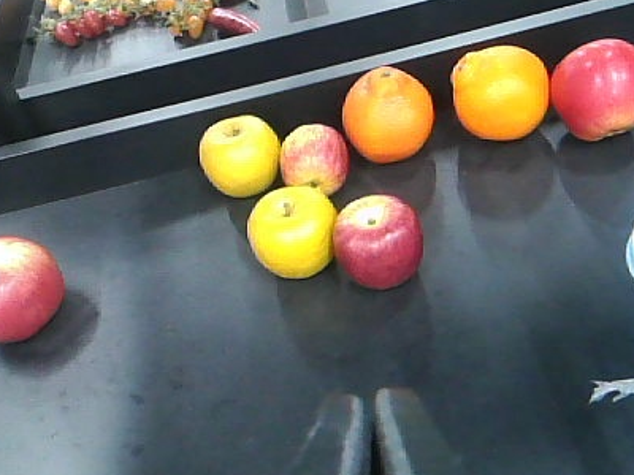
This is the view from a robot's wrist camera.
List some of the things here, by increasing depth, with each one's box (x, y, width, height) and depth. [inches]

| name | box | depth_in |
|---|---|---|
| red apple | [333, 195, 90, 95] | 25.2 |
| yellow apple | [247, 185, 89, 94] | 26.3 |
| orange fruit | [450, 44, 100, 97] | 28.8 |
| red apple | [279, 124, 71, 72] | 29.2 |
| orange fruit | [342, 66, 92, 97] | 29.4 |
| yellow apple | [200, 114, 81, 84] | 29.7 |
| red chili pepper | [206, 6, 54, 29] | 40.1 |

